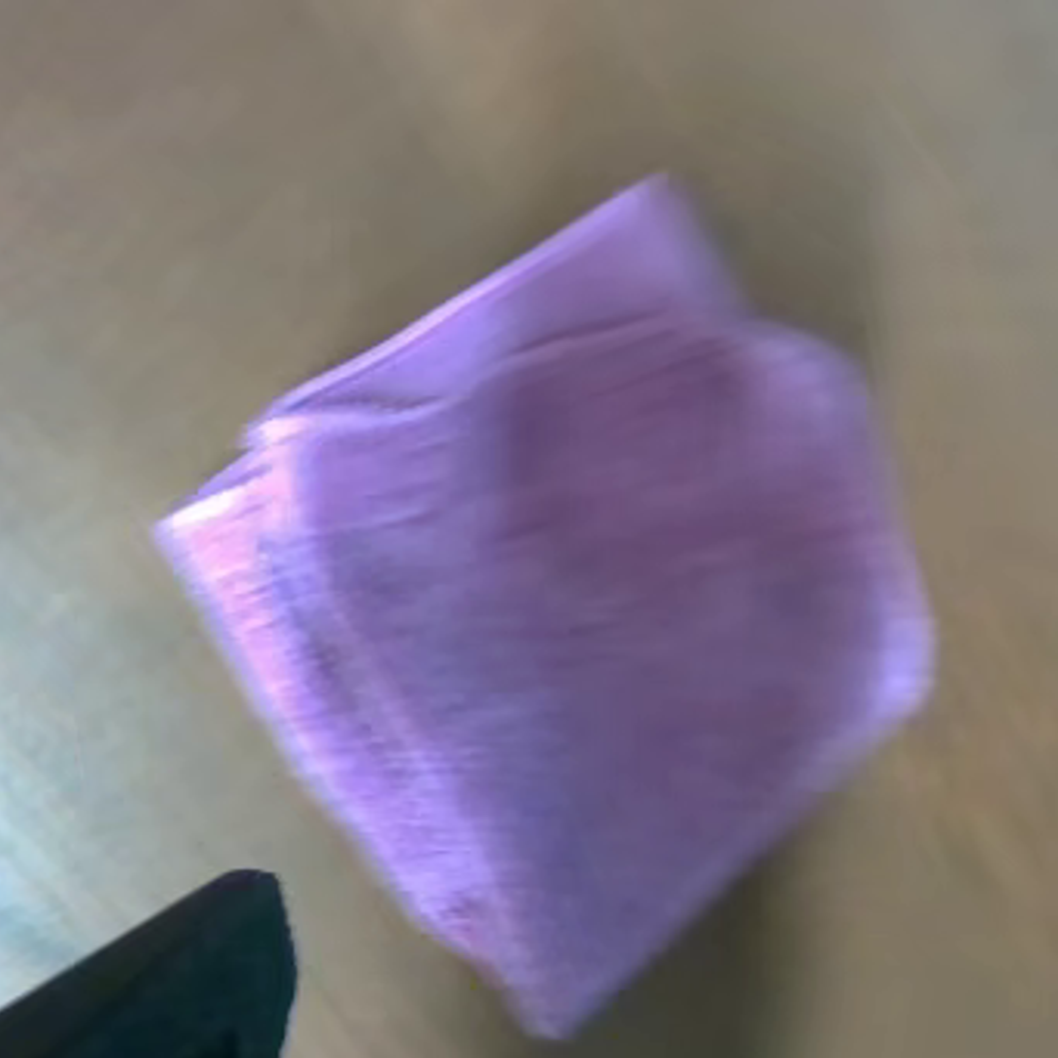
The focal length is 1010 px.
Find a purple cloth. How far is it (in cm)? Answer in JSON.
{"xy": [539, 555], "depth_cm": 23.7}
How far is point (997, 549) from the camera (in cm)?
34.8
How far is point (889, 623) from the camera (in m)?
0.27
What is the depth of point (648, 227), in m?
0.24
